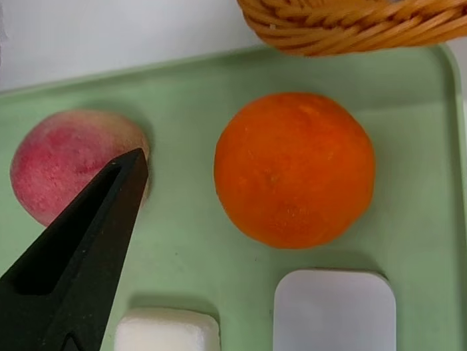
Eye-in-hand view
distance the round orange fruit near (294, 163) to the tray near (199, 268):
4.9 inches.
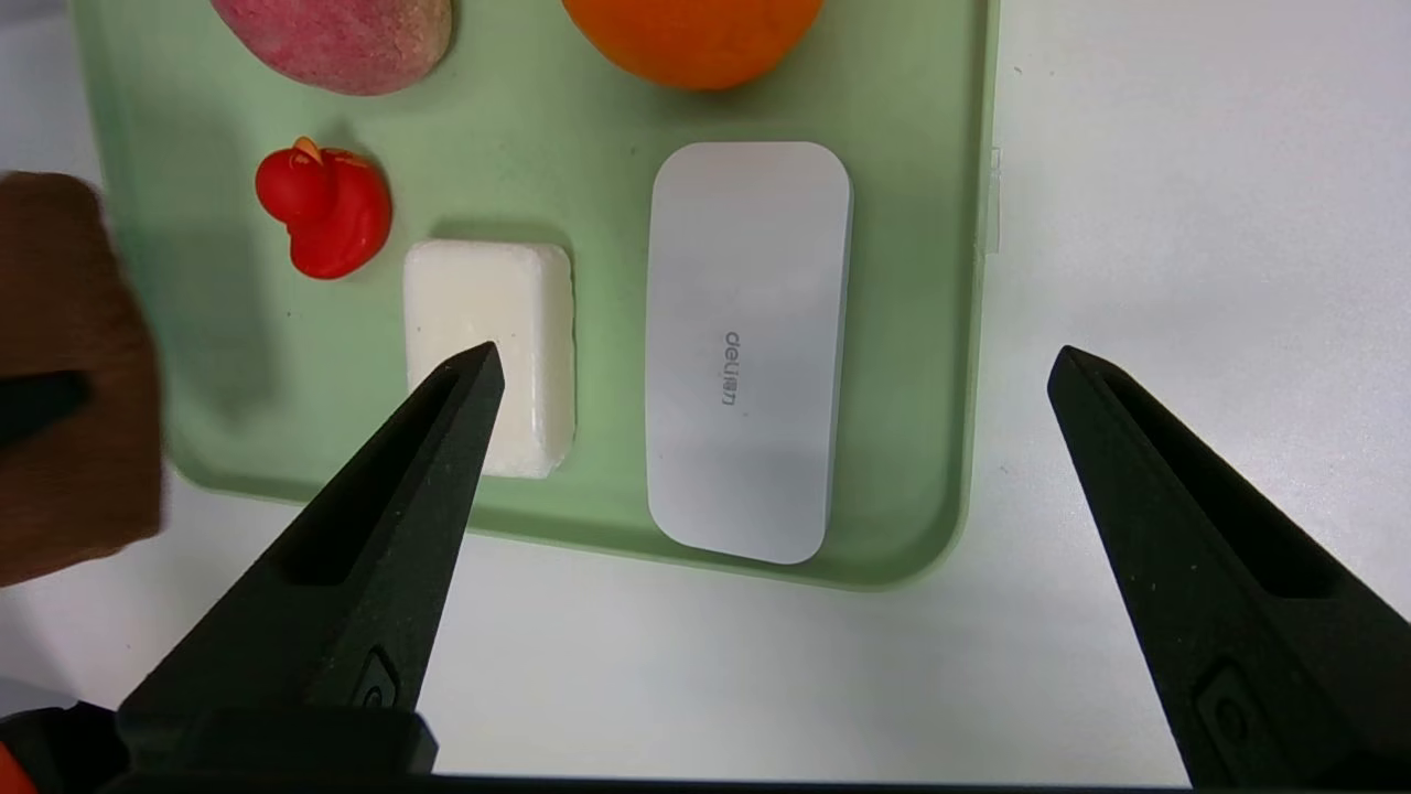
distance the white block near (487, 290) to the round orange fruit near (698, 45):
4.5 inches.
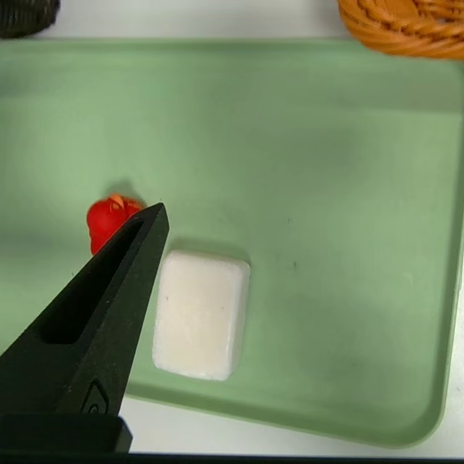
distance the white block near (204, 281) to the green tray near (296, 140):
4.6 inches.
